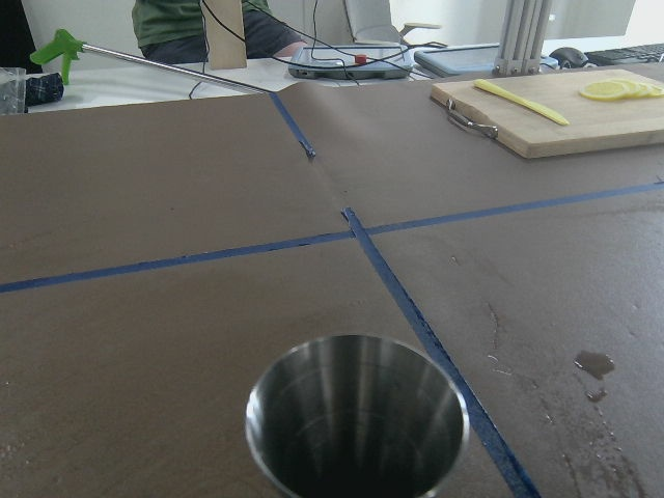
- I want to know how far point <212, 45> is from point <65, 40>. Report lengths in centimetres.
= 32.1
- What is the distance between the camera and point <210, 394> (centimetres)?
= 25.0
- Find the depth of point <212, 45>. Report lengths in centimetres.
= 118.5
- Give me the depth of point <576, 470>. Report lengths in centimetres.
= 21.5
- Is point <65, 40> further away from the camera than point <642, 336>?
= Yes
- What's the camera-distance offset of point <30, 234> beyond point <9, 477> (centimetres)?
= 16.8
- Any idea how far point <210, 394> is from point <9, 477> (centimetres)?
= 9.2
